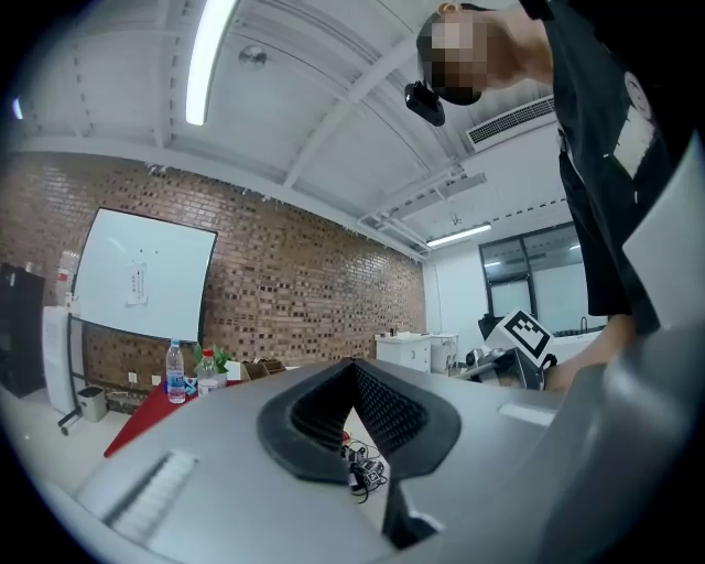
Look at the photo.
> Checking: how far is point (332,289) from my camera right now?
2.25 m
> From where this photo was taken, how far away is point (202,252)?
1.08 m
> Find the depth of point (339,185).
2.30 m
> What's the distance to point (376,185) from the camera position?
2.31 m
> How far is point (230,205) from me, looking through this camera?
1.53 m
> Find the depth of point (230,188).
1.54 m
